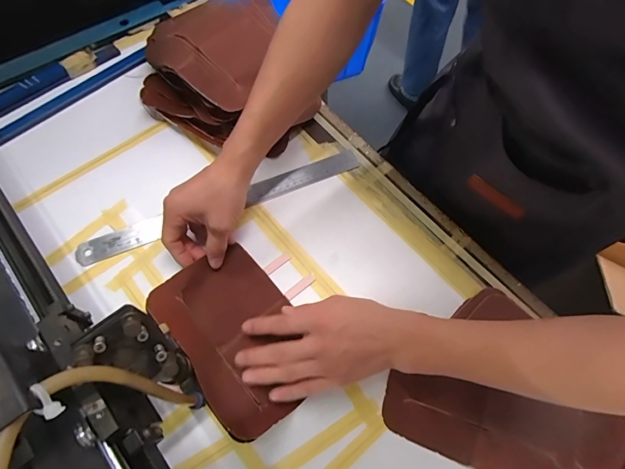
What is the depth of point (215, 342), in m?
0.393
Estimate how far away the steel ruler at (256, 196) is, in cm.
47.9
